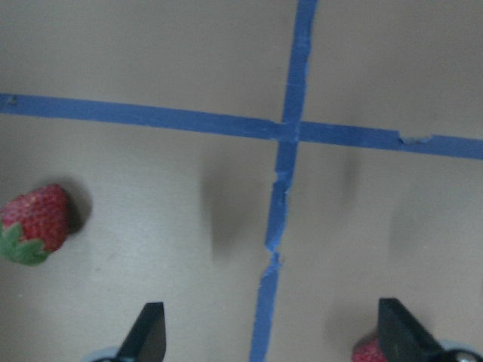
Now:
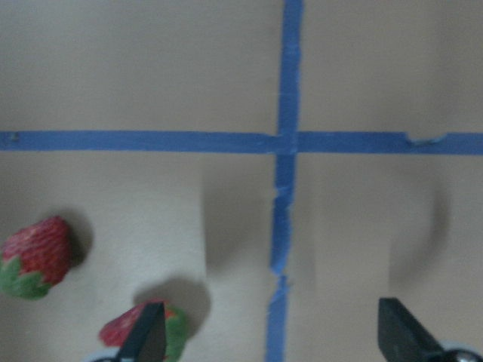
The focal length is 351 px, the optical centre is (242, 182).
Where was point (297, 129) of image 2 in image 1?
[301, 119]
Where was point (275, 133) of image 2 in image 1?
[279, 121]
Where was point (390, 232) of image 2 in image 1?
[374, 219]
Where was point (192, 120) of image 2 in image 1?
[200, 100]
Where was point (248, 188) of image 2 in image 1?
[250, 171]
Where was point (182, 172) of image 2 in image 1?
[186, 150]
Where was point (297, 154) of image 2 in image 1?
[299, 142]
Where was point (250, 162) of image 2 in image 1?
[254, 146]
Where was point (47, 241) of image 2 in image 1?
[50, 210]
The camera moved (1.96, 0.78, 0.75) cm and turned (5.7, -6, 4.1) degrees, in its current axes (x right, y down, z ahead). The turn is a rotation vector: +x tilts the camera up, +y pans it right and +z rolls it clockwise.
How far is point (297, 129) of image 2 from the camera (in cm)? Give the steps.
Same point in image 1: (301, 119)
Lens distortion: small
Corrected for the turn = (301, 119) rotated by (-5.7, 6, -4.1) degrees = (335, 148)
Parallax in x = 335 − 297 = 38 px
Pixels from centre = 335 − 242 = 93 px
Depth = (focal length × move right − pixels from centre × move ahead) / parallax = (351 × 1.96 − 93 × 0.75) / 38 = (687.96 − 69.75) / 38 = 618.21 / 38 = 16.3 cm
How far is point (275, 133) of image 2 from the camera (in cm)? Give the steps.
Same point in image 1: (279, 121)
Lens distortion: small
Corrected for the turn = (279, 121) rotated by (-5.7, 6, -4.1) degrees = (313, 152)
Parallax in x = 313 − 275 = 38 px
Pixels from centre = 313 − 242 = 71 px
Depth = (focal length × move right − pixels from centre × move ahead) / parallax = (351 × 1.96 − 71 × 0.75) / 38 = (687.96 − 53.25) / 38 = 634.71 / 38 = 16.7 cm
